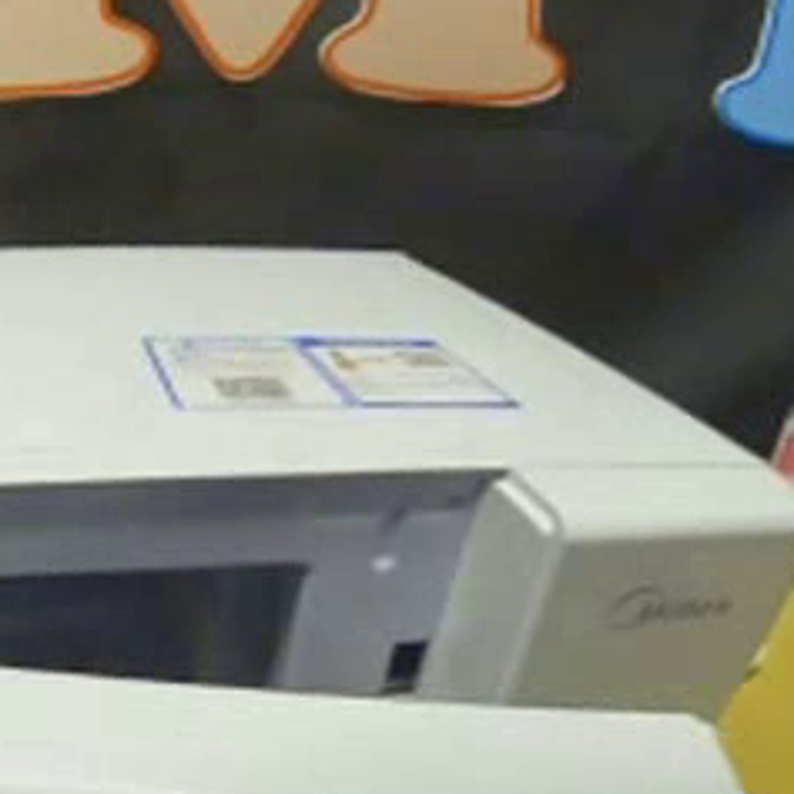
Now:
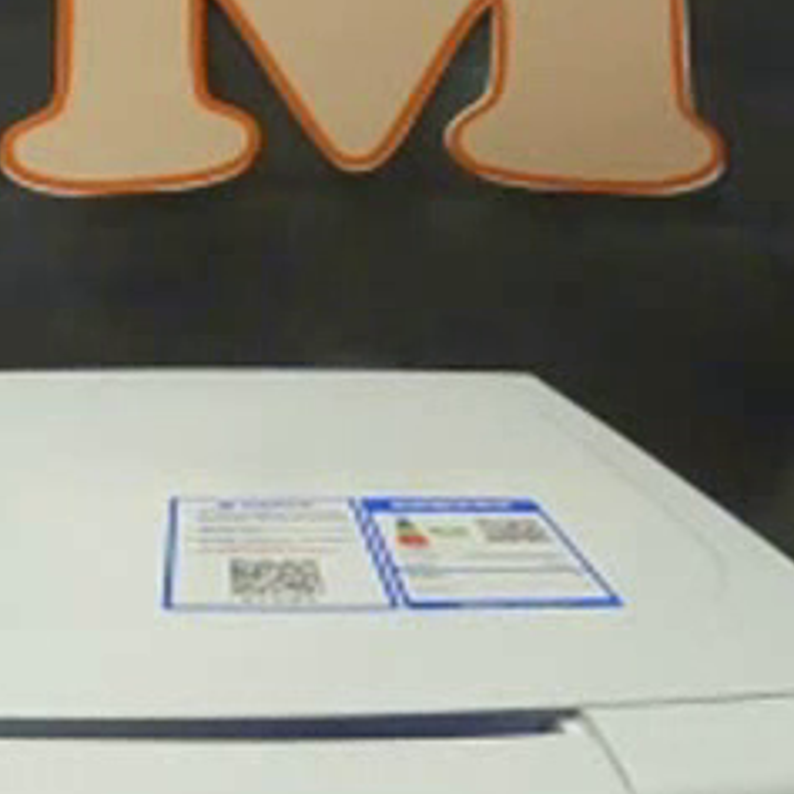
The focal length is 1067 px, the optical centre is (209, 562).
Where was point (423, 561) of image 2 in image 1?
[360, 377]
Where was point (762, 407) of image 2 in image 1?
[593, 296]
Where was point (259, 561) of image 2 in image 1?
[235, 377]
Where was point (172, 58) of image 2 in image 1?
out of view
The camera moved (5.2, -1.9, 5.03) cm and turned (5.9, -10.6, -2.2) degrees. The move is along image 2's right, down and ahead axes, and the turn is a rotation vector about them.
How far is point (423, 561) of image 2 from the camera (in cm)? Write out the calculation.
Same point in image 1: (360, 377)
Lens distortion: too large to triangulate
Depth by eye ~ 21.2 cm
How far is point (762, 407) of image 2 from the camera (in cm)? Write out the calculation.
Same point in image 1: (593, 296)
Lens distortion: too large to triangulate
Depth by eye ~ 54.9 cm
